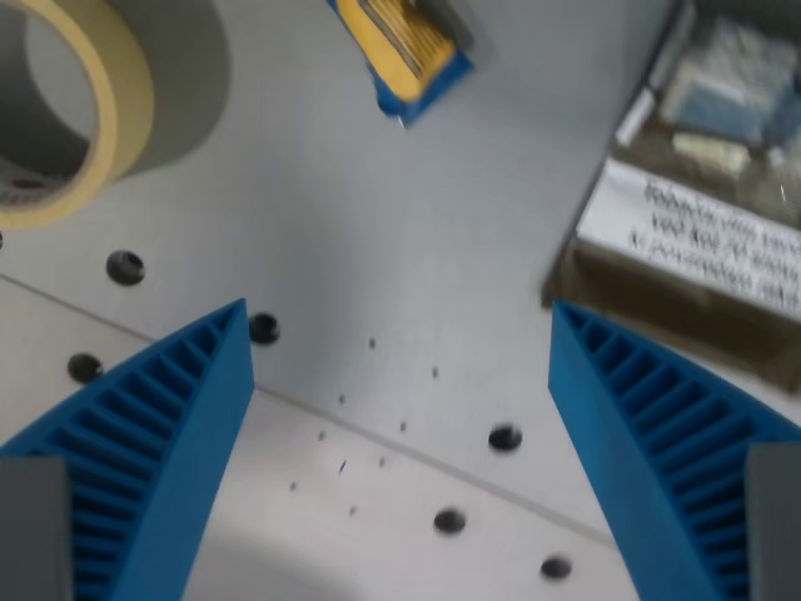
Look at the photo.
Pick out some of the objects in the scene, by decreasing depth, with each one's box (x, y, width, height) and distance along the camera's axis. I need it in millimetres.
brown cardboard box: [542, 0, 259, 389]; 370 mm
yellow and blue packet: [328, 0, 145, 126]; 297 mm
beige masking tape roll: [0, 0, 154, 228]; 291 mm

